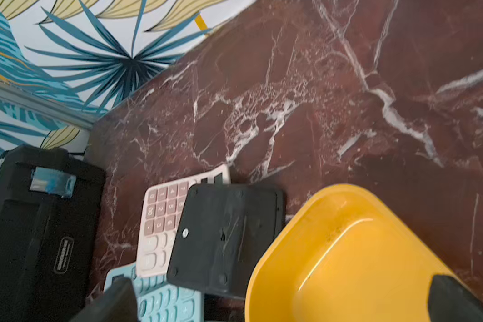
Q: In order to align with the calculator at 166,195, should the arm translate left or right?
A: Left.
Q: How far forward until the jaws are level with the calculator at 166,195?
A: ~294 millimetres.
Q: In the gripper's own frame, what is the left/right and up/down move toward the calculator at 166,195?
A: Left by 174 millimetres and down by 212 millimetres.
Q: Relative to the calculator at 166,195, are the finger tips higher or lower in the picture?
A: Lower.
